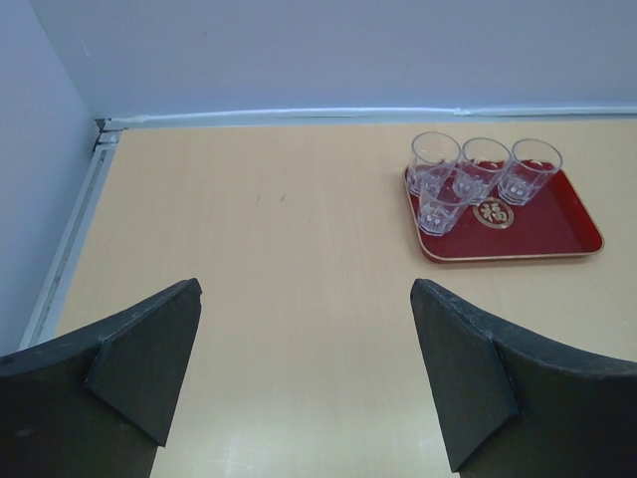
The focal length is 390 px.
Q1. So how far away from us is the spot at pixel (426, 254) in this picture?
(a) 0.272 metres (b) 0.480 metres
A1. b

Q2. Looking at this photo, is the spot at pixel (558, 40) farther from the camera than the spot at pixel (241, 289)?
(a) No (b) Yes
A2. b

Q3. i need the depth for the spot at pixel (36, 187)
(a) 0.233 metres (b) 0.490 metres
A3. b

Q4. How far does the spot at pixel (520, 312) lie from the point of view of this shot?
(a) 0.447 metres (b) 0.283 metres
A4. a

